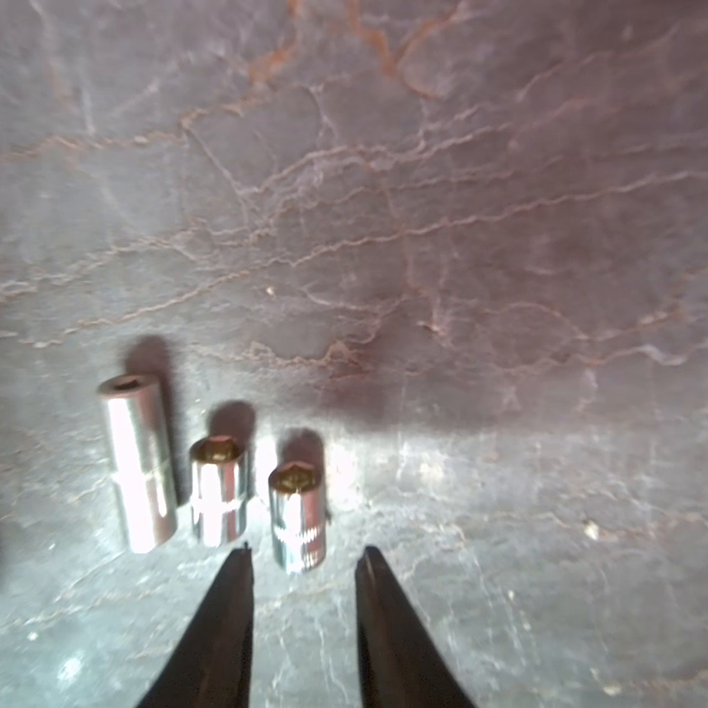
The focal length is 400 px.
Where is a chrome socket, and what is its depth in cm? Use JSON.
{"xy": [130, 394], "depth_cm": 10.7}
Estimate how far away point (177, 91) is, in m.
0.100
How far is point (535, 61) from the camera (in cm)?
9.4
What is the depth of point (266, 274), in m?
0.111
